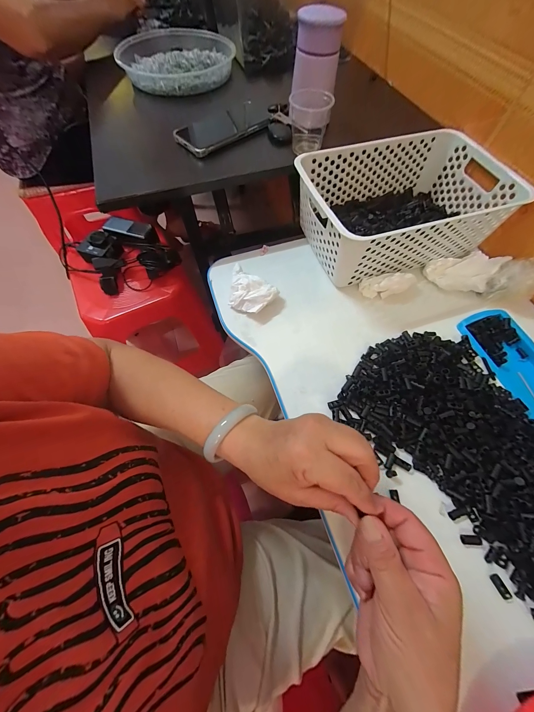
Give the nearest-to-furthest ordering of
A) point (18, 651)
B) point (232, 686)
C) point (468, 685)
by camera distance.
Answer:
1. point (18, 651)
2. point (468, 685)
3. point (232, 686)

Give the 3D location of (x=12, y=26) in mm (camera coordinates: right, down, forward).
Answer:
(-495, -646, 495)

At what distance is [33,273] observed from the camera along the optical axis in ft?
6.142

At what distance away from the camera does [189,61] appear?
1.586 ft

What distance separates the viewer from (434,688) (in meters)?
0.158

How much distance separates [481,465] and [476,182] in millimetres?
466

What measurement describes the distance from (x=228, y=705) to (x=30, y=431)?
1.299 ft

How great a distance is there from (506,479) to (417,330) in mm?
206

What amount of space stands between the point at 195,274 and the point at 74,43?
2.506 ft

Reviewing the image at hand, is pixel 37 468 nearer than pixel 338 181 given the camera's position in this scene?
Yes

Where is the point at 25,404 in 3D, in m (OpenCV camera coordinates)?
(-0.185, 0.035, 0.206)

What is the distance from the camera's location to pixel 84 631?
17.2cm

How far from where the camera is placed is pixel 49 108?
0.677 metres

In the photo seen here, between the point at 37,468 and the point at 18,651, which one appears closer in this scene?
the point at 18,651

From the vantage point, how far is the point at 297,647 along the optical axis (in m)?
0.360

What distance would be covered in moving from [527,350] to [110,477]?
1.855ft

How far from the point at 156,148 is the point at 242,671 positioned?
2.759 ft

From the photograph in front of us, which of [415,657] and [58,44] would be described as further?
[58,44]

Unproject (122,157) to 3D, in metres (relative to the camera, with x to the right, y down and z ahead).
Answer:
(-0.287, -0.400, 0.512)

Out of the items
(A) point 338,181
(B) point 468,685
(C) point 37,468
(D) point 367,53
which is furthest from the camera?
(D) point 367,53

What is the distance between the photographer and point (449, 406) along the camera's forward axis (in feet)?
1.057

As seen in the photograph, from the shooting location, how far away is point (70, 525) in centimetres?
19.4

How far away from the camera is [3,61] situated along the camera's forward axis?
59.8 centimetres
